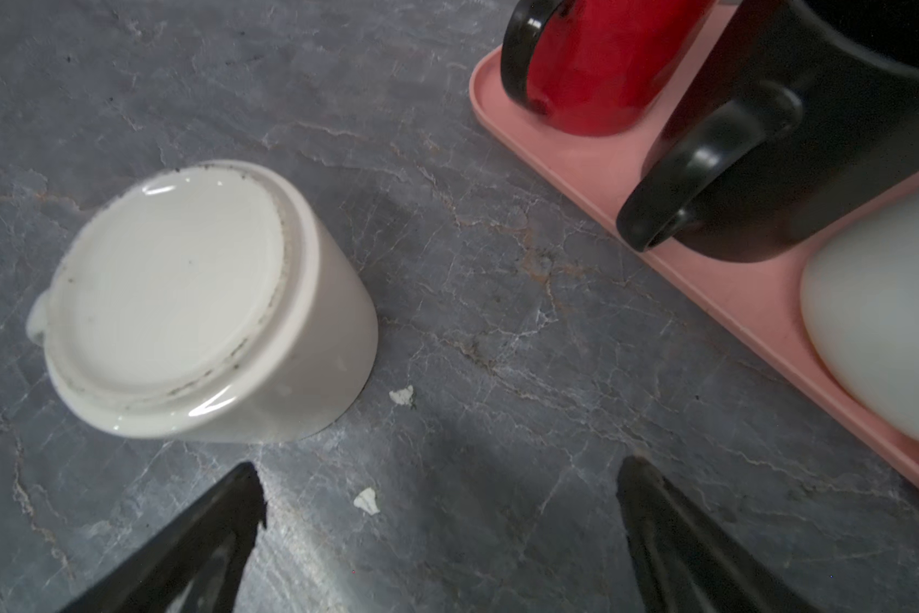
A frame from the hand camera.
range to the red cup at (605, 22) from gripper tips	0.171 meters
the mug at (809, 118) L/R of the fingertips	right
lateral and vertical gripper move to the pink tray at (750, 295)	right 0.146 meters; up 0.001 meters
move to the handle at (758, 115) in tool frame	right 0.099 meters; up 0.077 meters; forward 0.059 meters
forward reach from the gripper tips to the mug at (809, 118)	0.057 meters
